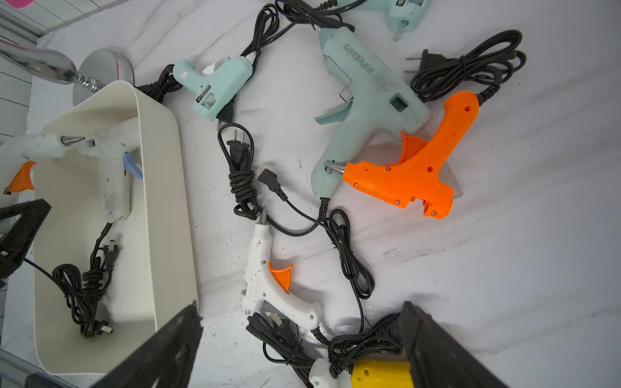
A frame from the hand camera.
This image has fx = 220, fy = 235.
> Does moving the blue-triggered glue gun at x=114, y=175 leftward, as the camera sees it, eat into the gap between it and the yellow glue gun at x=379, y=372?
no
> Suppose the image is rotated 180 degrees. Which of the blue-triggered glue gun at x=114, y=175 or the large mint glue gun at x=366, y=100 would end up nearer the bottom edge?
the large mint glue gun
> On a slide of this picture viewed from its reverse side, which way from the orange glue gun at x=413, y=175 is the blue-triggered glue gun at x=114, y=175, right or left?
right
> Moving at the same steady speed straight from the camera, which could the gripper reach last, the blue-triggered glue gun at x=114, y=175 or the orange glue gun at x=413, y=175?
the blue-triggered glue gun
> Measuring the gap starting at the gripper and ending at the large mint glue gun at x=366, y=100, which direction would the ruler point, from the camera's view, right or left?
right
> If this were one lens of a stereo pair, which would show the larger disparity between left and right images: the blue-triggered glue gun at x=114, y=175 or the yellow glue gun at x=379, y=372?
the yellow glue gun
